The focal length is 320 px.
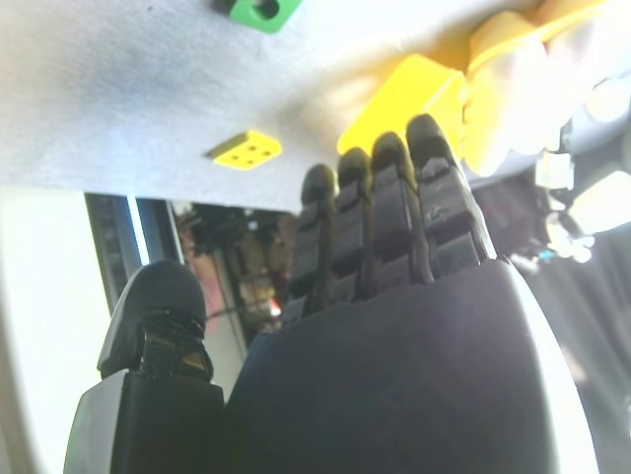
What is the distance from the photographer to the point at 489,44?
0.193m

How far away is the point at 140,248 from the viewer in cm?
43.3

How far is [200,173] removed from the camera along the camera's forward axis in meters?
0.291

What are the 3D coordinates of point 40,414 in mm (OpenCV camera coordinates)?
(-363, 198, 385)

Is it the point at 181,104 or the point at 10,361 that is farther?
the point at 10,361

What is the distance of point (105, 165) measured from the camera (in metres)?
0.234

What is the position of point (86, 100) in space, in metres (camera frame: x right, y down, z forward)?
(-0.133, -0.080, 0.169)

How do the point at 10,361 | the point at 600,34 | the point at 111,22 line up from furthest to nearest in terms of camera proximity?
the point at 10,361 > the point at 600,34 > the point at 111,22

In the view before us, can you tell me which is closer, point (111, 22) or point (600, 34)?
point (111, 22)

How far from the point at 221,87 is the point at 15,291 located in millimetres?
403

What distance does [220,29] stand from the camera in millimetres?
152

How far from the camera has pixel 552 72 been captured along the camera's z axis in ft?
0.646

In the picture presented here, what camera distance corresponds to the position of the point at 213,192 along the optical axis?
34.0cm

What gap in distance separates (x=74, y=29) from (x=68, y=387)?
448 mm

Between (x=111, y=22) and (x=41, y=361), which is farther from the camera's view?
(x=41, y=361)

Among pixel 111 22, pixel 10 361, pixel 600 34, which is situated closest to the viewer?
pixel 111 22

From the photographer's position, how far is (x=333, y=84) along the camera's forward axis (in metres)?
0.221

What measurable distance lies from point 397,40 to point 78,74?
17.2 centimetres

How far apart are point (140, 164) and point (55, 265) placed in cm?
27.6

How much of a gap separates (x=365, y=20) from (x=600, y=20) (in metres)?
0.133

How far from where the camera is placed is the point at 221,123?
22.9cm

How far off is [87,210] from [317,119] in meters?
0.357

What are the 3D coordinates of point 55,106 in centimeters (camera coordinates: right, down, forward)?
(-14.7, -7.6, 16.6)
